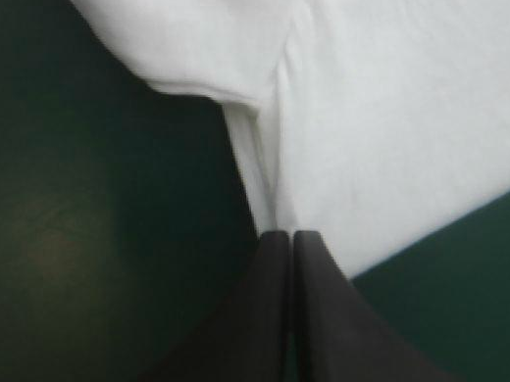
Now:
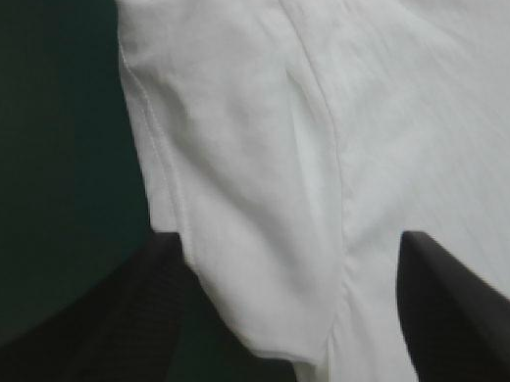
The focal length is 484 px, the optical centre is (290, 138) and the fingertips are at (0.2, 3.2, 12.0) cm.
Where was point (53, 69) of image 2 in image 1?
out of view
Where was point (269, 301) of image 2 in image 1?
[175, 1]
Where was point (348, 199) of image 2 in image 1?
out of view
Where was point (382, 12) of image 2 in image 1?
out of view
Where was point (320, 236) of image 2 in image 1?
out of view
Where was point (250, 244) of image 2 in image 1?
out of view
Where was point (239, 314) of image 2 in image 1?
[120, 22]
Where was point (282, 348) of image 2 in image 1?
[198, 76]
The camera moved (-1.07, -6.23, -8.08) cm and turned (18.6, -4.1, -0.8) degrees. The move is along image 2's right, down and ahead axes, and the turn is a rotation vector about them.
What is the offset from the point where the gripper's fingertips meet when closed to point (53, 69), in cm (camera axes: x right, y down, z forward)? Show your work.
Same point in image 1: out of view, so can't triangulate
Estimated depth ≈ 24.8 cm
Right of the camera = (x − centre x) × depth ÷ focal length = (53 − 290) × 24.8 ÷ 484 = -12.1 cm
Down from the camera = (y − centre y) × depth ÷ focal length = (69 − 138) × 24.8 ÷ 484 = -3.5 cm
Offset = (right, down, depth) − fingertips = (-12.1, -3.5, 24.8) − (0.2, 3.2, 12.0) = (-12.3, -6.7, 12.8) cm
Between the fingers? no
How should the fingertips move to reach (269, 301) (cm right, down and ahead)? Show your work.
Same point in image 1: (175, 1)
Lens distortion: small
With the camera's turn undone = (175, 1) rotated by (-18.6, 4.1, 0.8) degrees = (216, 161)
Disparity in y = 161 − 301 = -140 px
Pixels from centre = 161 − 138 = 23 px
Depth = (focal length × move down − pixels from centre × move ahead) ÷ disparity = (484 × (-6.23) − 23 × (-8.08)) ÷ (-140) = (-3015.32 − (-185.84)) ÷ (-140) = -2829.48 ÷ (-140) = 20.2 cm
Right of the camera = (x − centre x) × depth ÷ focal length = (269 − 290) × 20.2 ÷ 484 = -0.9 cm
Down from the camera = (y − centre y) × depth ÷ focal length = (301 − 138) × 20.2 ÷ 484 = 6.8 cm
Offset = (right, down, depth) − fingertips = (-0.9, 6.8, 20.2) − (0.2, 3.2, 12.0) = (-1.1, 3.6, 8.2) cm
Between the fingers? no
